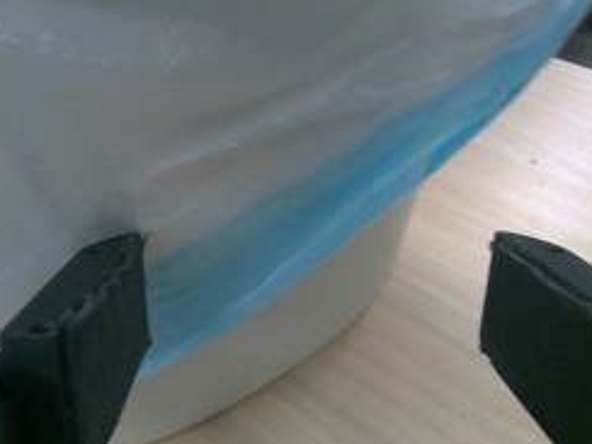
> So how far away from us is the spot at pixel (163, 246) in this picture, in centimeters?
about 11.9 cm
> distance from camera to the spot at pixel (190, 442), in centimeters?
about 17.5 cm
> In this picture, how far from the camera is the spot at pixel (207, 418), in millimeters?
about 181 mm
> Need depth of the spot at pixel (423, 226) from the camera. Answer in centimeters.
about 24.6 cm
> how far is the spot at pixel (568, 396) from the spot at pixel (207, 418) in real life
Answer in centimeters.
about 13.4 cm
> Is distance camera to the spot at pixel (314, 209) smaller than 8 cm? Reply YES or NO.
NO
